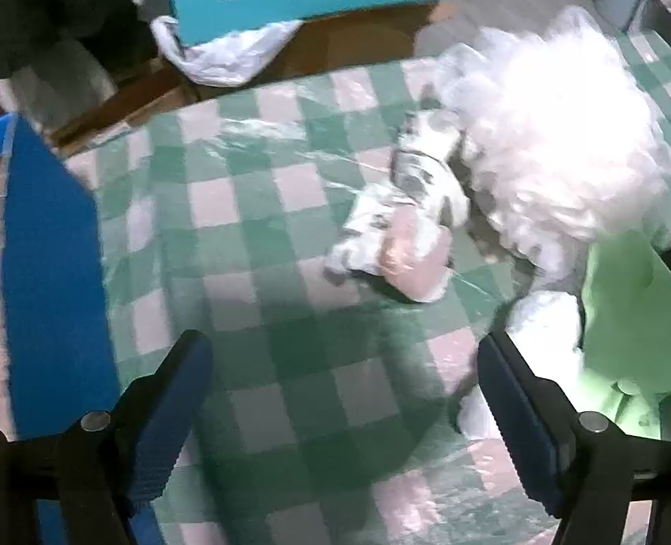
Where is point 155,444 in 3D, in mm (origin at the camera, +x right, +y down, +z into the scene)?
(-36, 36, 76)

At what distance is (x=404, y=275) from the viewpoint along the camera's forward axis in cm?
21.2

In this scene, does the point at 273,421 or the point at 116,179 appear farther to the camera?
the point at 116,179

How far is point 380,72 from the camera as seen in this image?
0.297 metres

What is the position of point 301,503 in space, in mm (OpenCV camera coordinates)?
(-18, 122, 198)

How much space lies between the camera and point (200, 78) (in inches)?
16.75

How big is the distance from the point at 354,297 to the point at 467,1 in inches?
41.79

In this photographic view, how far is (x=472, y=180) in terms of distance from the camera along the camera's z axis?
9.39 inches

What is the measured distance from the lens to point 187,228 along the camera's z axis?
250 millimetres

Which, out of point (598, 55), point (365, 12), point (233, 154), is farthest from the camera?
point (365, 12)

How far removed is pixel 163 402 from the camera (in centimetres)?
8.2

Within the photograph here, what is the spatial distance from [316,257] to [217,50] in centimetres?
30.2

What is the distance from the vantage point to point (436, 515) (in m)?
0.199

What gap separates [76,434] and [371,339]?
7.41 inches

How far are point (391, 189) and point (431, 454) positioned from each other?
0.152 metres

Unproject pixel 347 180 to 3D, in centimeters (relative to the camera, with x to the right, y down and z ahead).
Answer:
(0.8, -6.2, 27.9)

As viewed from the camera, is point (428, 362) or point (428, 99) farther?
point (428, 99)

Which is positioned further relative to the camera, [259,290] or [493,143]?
[259,290]

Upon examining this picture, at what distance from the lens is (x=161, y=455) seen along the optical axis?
0.077m

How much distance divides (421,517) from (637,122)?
0.249 metres

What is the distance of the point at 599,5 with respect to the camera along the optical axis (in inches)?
36.41

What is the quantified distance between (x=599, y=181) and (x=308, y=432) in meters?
0.203

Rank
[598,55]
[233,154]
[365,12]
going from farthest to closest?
1. [365,12]
2. [233,154]
3. [598,55]
